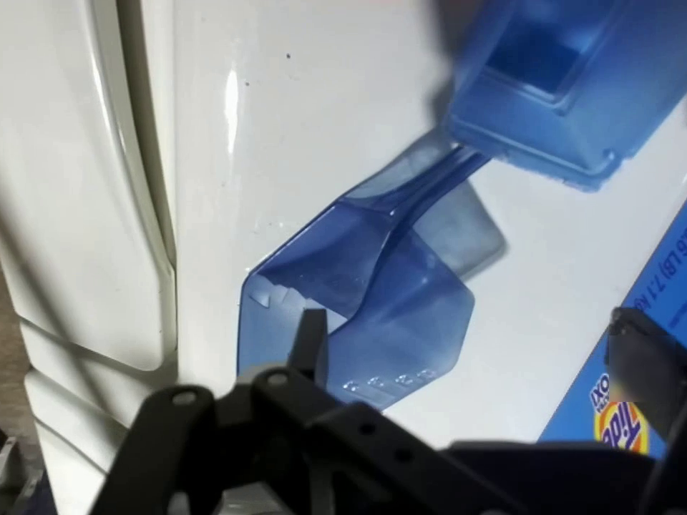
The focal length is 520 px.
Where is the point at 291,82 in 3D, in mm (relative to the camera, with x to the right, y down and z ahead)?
(-19, -65, 196)

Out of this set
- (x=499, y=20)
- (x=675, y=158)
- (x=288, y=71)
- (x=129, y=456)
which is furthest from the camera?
(x=675, y=158)

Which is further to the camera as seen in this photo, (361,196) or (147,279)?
(147,279)

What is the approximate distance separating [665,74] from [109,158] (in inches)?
8.42

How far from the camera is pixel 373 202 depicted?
0.750 feet

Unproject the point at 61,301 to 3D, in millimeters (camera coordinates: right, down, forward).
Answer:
(-169, 27, 327)

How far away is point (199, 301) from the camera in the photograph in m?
0.274

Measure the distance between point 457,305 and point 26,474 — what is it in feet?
7.395

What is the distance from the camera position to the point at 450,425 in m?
0.336

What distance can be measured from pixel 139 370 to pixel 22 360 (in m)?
1.505

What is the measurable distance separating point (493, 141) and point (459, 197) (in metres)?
0.058

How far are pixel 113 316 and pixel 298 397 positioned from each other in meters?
0.237

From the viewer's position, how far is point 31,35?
211 mm

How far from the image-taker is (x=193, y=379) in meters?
0.316

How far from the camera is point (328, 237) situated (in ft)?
0.776

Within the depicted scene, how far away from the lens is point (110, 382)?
362 millimetres

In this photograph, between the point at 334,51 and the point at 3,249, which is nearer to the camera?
the point at 334,51

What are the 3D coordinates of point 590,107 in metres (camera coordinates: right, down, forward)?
(0.083, -0.051, 0.174)

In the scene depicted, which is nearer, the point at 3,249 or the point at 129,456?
the point at 129,456

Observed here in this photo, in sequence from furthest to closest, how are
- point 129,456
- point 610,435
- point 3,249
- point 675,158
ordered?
point 3,249
point 610,435
point 675,158
point 129,456

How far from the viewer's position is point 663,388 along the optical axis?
127 mm

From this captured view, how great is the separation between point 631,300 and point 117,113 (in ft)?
0.847

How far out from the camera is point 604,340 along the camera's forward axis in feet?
0.939
